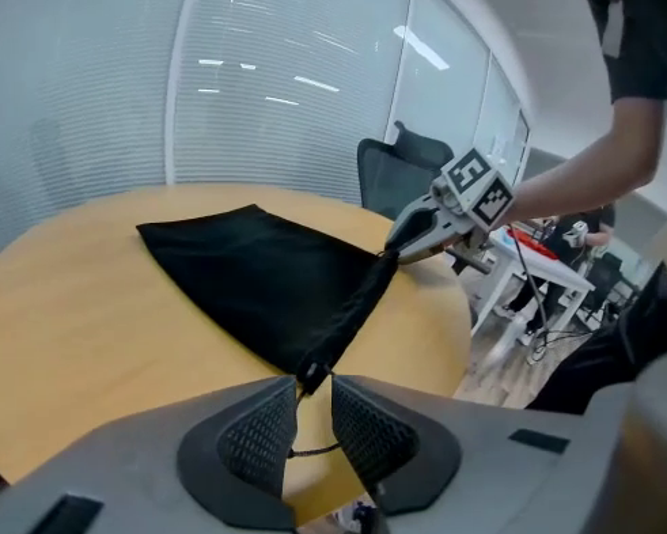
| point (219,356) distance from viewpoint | 11.6 cm. |
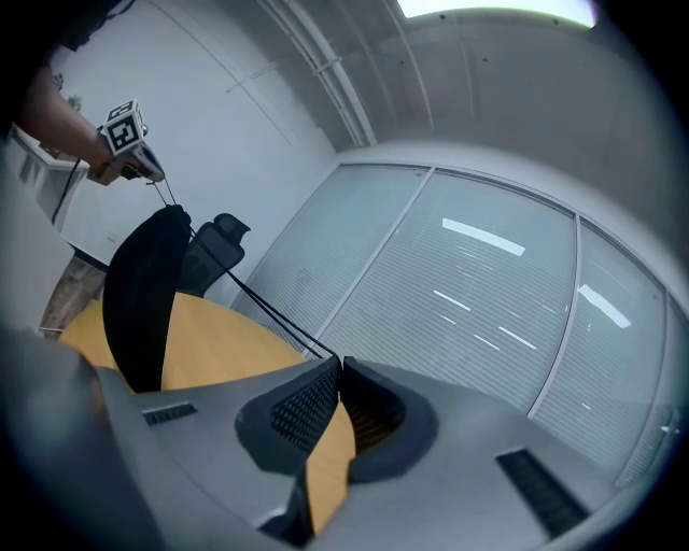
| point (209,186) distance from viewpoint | 104.2 cm. |
